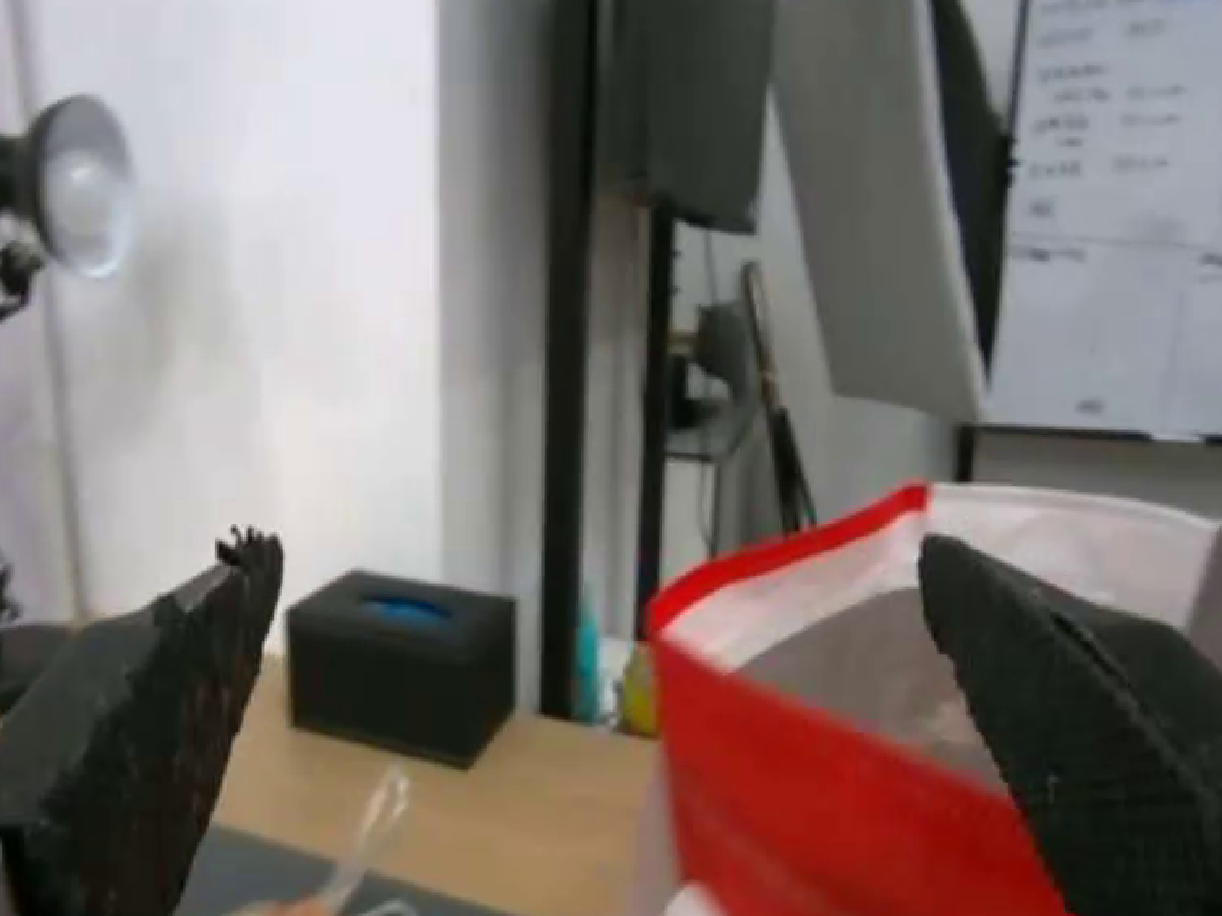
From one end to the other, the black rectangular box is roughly 22.8 cm.
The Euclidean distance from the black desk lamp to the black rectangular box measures 46.0 cm.
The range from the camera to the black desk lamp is 69.5 cm.
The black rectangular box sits 73.4 cm from the camera.
